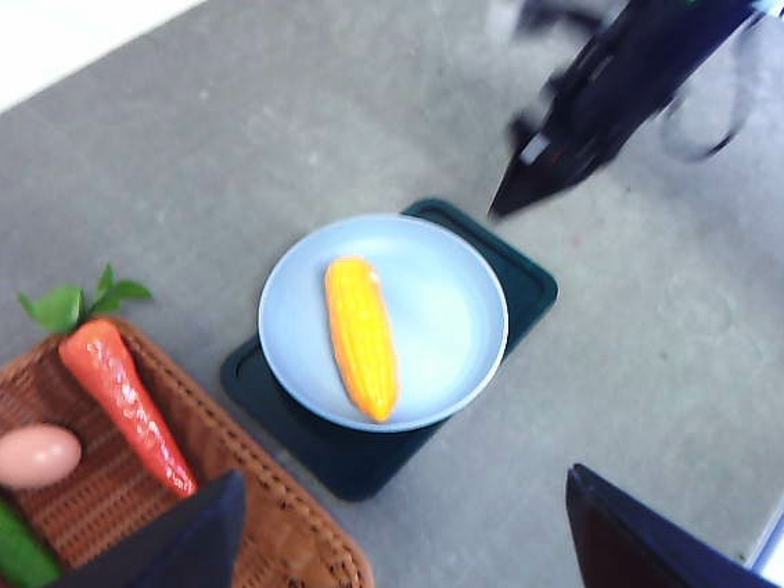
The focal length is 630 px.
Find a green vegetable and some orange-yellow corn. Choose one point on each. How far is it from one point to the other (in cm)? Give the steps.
Green vegetable: at (3, 538), depth ≈ 40.4 cm
Orange-yellow corn: at (363, 337), depth ≈ 49.1 cm
Gap across the image ≈ 25.9 cm
Depth gap = 49.1 - 40.4 = 8.7 cm
Distance = sqrt(gap across the image^2 + depth gap^2) = sqrt(25.9^2 + 8.7^2) = 27.3 cm
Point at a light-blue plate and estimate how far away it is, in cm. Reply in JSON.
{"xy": [453, 297], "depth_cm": 55.3}
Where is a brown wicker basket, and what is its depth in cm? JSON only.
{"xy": [122, 520], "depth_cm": 44.0}
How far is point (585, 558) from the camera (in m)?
0.11
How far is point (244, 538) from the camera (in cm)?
43.5
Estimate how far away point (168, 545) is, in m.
0.09
